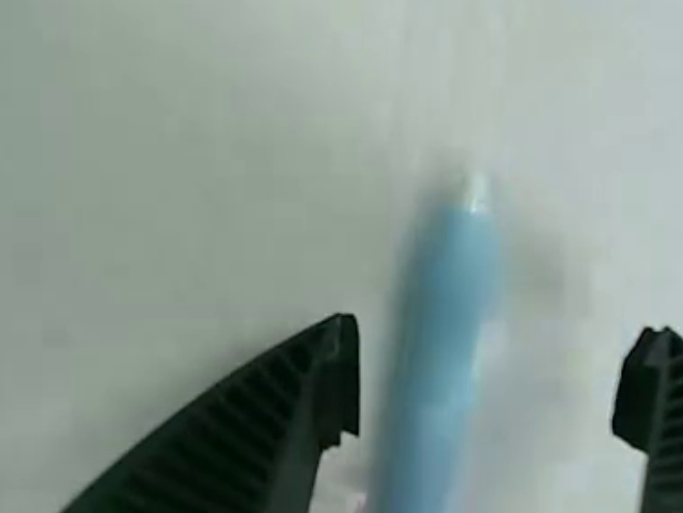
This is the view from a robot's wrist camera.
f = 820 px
Prompt: Distance from the light blue pen near (435, 377) to the spot at pixel (399, 203)? I need it in mm. Leave out the unit.
Response: 33

Prompt: Determine whether the light blue pen near (435, 377) is located at a distance greater than 91 millimeters from the camera. (yes/no)
Response: yes

Prompt: Say the depth of the spot at pixel (399, 203). I need it in mm. Leave out the unit.
Response: 150

Prompt: Compute the depth of the spot at pixel (441, 321) in camera coordinates. I need it in mm. Leave out the unit.
Response: 150

Prompt: I need the actual distance from the spot at pixel (0, 227) to the spot at pixel (312, 15), not the on-screen one. I need it in mm. Leave out the unit.
Response: 66

Prompt: How far back from the lens is the spot at pixel (334, 203)? I need it in mm. Leave out the unit.
Response: 149

